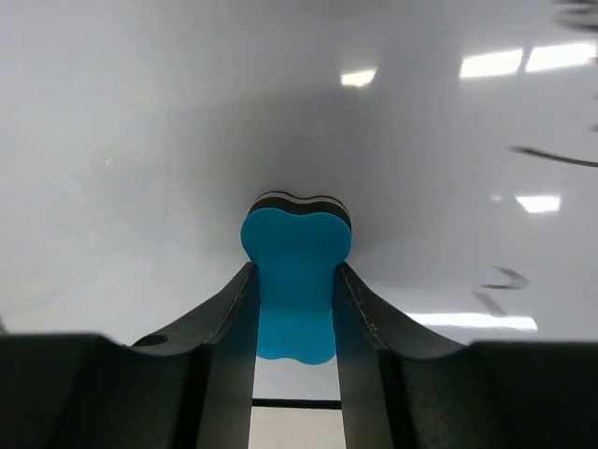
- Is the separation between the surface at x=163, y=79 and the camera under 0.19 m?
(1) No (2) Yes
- 2
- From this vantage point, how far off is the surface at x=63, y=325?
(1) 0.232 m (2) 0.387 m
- 1
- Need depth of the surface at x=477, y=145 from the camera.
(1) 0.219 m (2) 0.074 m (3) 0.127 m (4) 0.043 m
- 3
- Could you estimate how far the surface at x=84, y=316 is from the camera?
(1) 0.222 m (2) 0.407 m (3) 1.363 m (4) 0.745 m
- 1
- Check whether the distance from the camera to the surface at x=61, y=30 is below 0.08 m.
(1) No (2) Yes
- 1
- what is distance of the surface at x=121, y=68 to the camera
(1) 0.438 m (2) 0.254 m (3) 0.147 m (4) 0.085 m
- 3
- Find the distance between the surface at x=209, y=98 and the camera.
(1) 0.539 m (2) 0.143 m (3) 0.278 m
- 2
